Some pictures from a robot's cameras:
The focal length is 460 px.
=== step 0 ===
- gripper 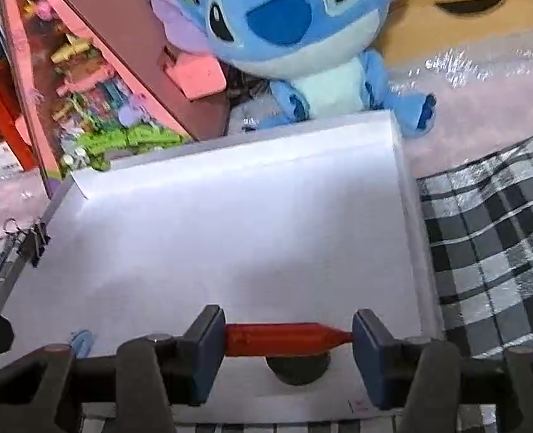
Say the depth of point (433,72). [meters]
Roughly 0.411 m
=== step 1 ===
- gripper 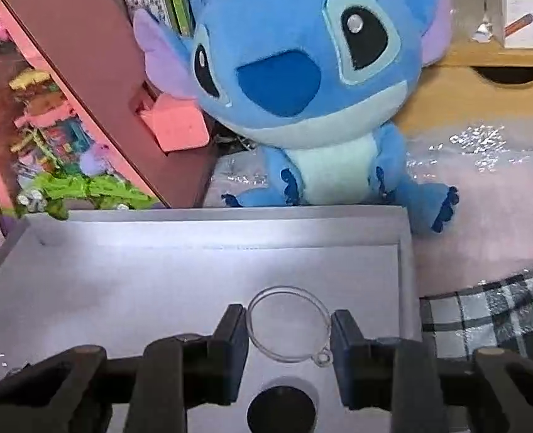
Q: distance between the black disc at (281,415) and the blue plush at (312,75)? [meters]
Roughly 0.173 m
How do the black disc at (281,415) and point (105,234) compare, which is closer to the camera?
The black disc at (281,415)
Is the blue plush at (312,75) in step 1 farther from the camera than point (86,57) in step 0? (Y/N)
N
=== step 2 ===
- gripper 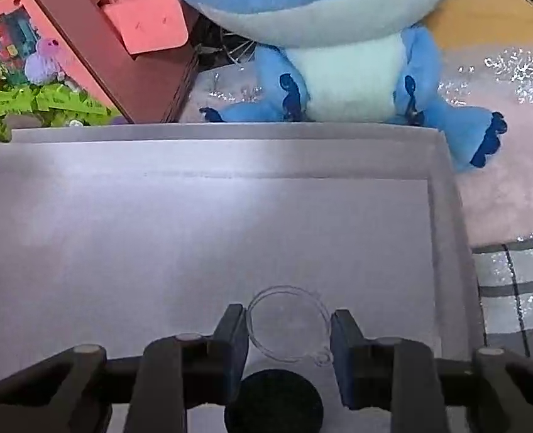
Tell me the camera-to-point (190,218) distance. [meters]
Roughly 0.225 m
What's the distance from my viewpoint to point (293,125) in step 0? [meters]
Roughly 0.364 m
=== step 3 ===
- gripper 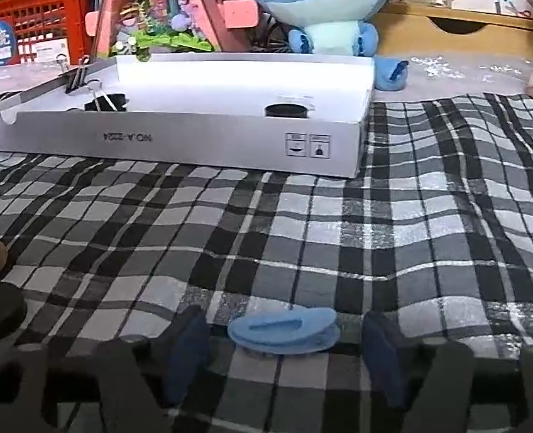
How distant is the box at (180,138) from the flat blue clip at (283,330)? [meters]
Roughly 0.167 m
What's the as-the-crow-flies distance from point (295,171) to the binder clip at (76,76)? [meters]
Roughly 0.291 m
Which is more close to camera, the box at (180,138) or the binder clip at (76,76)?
The box
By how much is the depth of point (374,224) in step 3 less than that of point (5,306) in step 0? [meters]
0.083 m
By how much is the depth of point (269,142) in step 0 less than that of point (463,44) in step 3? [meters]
0.151 m
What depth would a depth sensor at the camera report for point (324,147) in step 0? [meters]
Roughly 0.363 m
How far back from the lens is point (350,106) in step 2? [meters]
Roughly 0.225 m
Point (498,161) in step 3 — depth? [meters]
Roughly 0.281 m
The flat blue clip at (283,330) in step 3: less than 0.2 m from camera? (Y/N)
Y
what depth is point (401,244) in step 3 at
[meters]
Roughly 0.216 m
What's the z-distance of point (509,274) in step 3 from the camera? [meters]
Roughly 0.180 m
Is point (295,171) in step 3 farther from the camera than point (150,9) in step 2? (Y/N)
Y
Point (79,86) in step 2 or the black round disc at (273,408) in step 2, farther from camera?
Point (79,86) in step 2
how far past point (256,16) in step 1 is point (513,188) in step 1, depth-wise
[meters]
Roughly 0.081 m
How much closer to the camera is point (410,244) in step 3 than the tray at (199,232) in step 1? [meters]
0.104 m
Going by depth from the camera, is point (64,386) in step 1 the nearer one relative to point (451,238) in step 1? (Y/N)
Y
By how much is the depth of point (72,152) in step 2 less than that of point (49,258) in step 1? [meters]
0.092 m
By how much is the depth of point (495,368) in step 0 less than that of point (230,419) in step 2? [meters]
0.072 m
